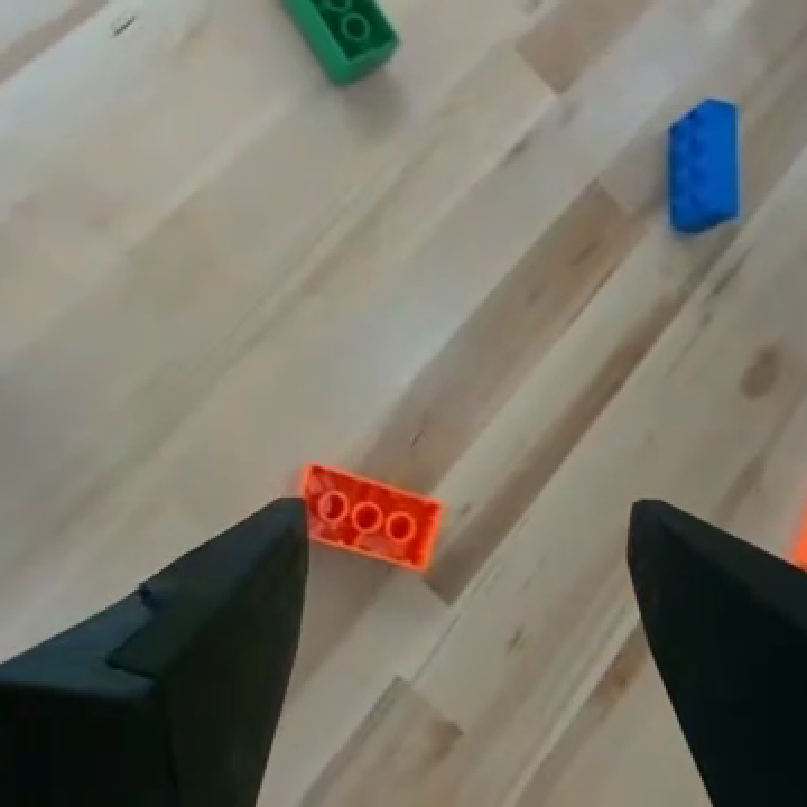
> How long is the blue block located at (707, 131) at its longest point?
The longest measurement of the blue block located at (707, 131) is around 6.8 cm.
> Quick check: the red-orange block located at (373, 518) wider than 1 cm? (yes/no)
yes
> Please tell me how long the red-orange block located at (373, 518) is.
The estimated length of the red-orange block located at (373, 518) is 6.3 cm.
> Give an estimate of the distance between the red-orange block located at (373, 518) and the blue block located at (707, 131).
The blue block located at (707, 131) lies at a distance from the red-orange block located at (373, 518) of about 27.7 cm.
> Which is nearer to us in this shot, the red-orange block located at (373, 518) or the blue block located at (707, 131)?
Of the red-orange block located at (373, 518) and the blue block located at (707, 131), the one in front from the camera's view is the red-orange block.
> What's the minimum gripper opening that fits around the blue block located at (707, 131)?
The span of the blue block located at (707, 131) from edge to edge is 3.5 cm.
